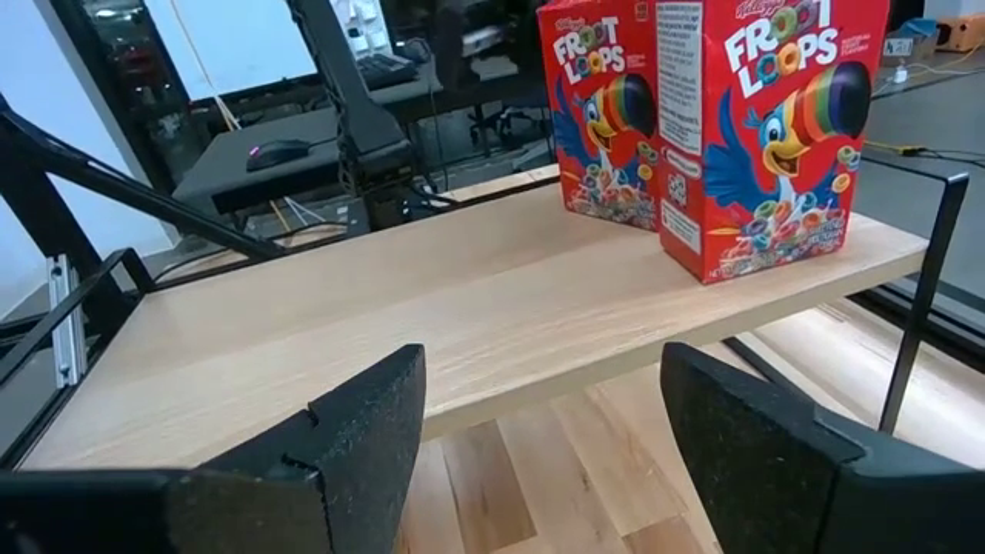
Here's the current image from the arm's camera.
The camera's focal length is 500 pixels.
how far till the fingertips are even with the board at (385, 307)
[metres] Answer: ~0.144 metres.
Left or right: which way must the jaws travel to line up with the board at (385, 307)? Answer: Left.
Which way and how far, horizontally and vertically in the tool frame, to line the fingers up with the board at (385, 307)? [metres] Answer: Left 0.073 metres; down 0.051 metres.
